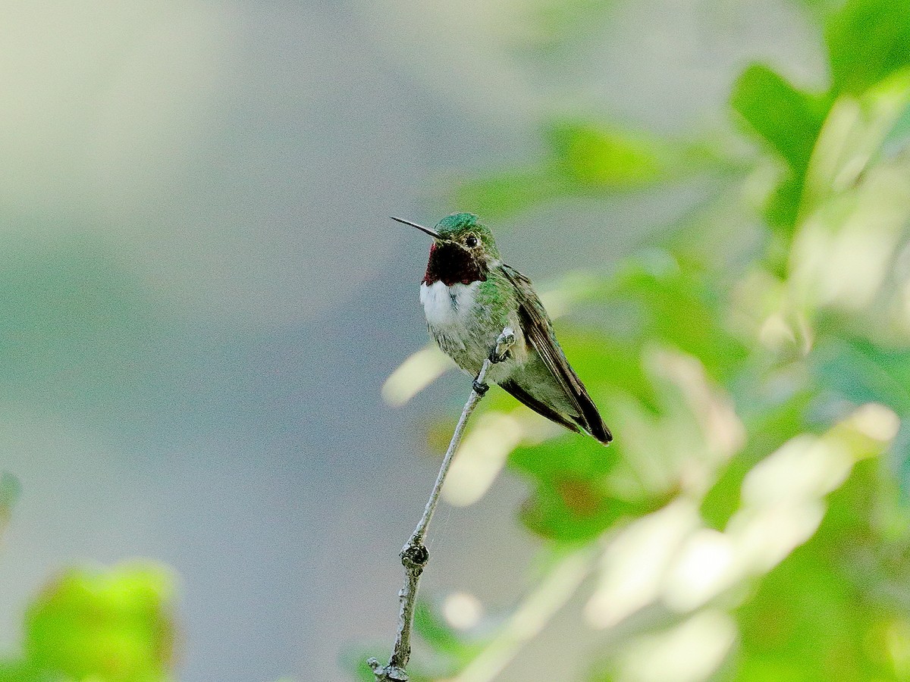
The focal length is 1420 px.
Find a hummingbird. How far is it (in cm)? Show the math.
Pixel: (494, 308)
Opposite edges: (400, 218), (604, 444)
Size in pixels = √((604 − 400)² + (444 − 218)²) = 304 px
Physical size ≈ 8.3 cm
Depth = focal length × physical size / size in pixels = 1420 × 8.3 / 304 = 38.8 cm
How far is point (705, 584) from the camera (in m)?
0.449
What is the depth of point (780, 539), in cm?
44.7
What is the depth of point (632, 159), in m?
0.535
